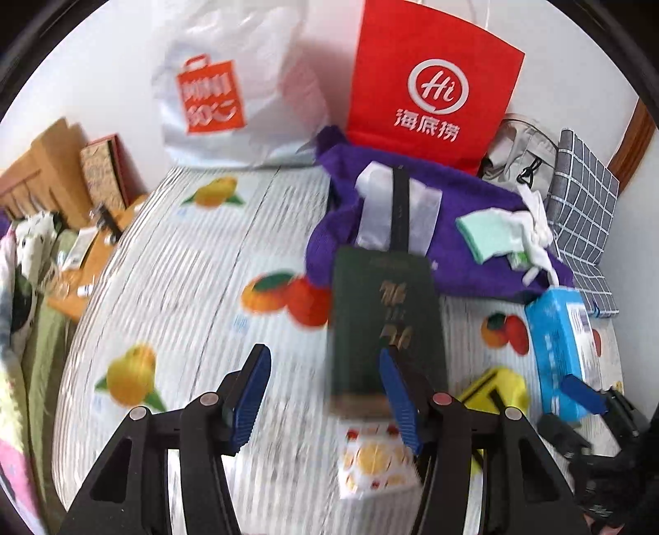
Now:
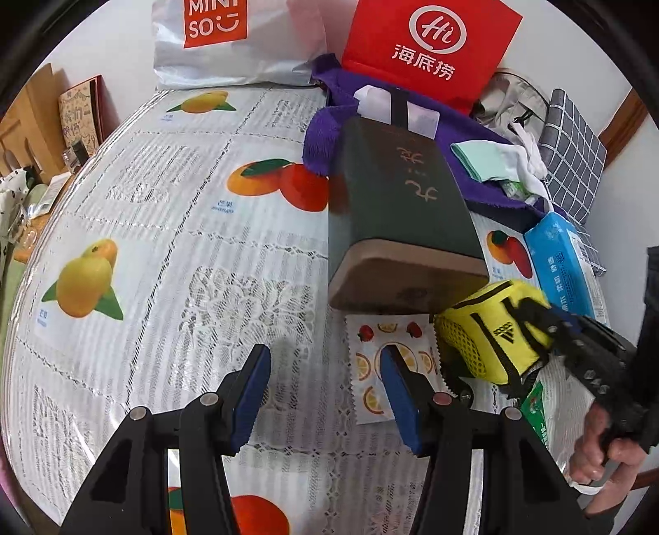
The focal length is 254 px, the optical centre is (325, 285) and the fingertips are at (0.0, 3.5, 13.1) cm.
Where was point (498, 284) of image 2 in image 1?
[486, 376]
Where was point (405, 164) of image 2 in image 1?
[386, 308]
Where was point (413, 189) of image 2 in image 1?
[388, 338]
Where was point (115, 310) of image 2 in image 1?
[160, 408]
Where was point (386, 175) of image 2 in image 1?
[368, 318]
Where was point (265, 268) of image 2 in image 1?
[275, 384]
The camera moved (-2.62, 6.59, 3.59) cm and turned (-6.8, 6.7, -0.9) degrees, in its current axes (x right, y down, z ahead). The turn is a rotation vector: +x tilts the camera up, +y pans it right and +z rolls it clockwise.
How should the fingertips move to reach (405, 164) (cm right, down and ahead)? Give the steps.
In image 1: (386, 308)
Lens distortion: too large to triangulate
Estimated depth: about 13.1 cm
Right of the camera: about 4.7 cm
Down from the camera: about -7.1 cm
Offset = (right, down, depth) - fingertips = (4.7, -7.1, 13.1) - (0.0, 3.5, 13.1) = (4.7, -10.6, 0.0) cm
Is that point where the fingertips would close? no
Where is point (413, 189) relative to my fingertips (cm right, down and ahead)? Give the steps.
In image 1: (388, 338)
Lens distortion: too large to triangulate
Estimated depth: about 12.3 cm
Right of the camera: about 4.7 cm
Down from the camera: about -5.1 cm
Offset = (right, down, depth) - fingertips = (4.7, -5.1, 12.3) - (0.0, 3.5, 13.1) = (4.7, -8.6, -0.8) cm
Is that point where the fingertips would close? no
